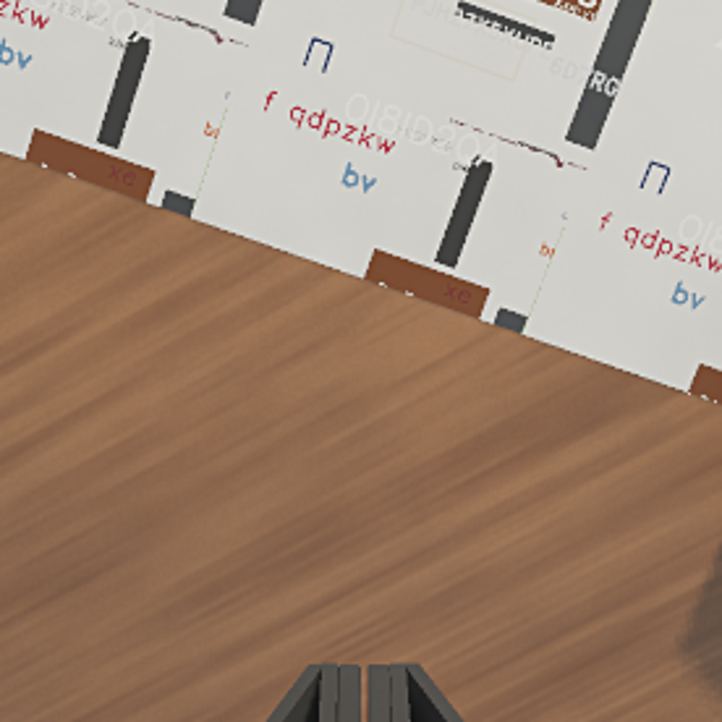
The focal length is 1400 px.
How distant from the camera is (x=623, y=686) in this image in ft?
0.879

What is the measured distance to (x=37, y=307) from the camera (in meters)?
0.249

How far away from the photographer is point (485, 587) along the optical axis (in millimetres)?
263

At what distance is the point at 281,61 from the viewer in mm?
239

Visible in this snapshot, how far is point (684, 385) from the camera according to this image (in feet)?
0.832

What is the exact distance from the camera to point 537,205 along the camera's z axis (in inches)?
9.67

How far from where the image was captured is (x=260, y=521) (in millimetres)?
259

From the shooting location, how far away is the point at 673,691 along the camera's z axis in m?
0.268
